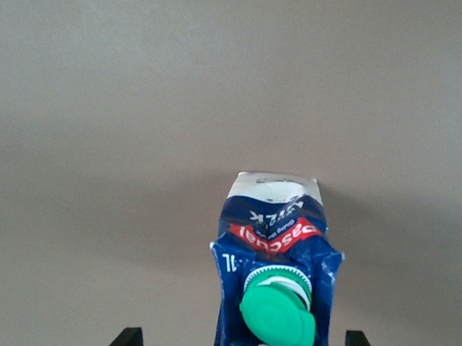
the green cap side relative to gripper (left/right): right
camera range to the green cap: 13 cm
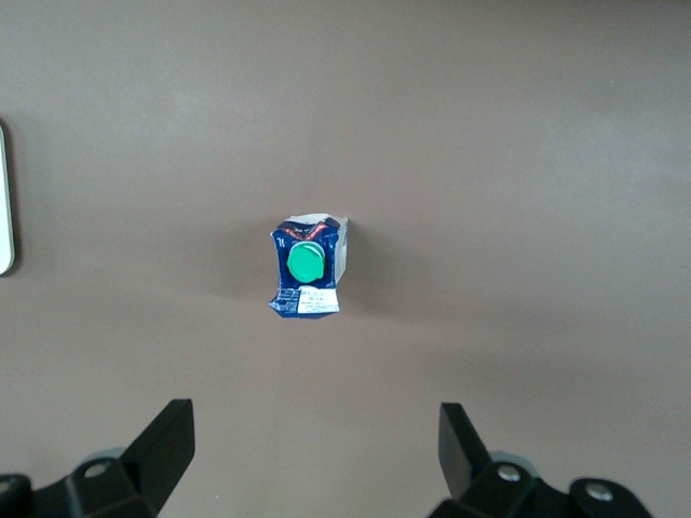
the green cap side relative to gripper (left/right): left
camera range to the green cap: 34 cm
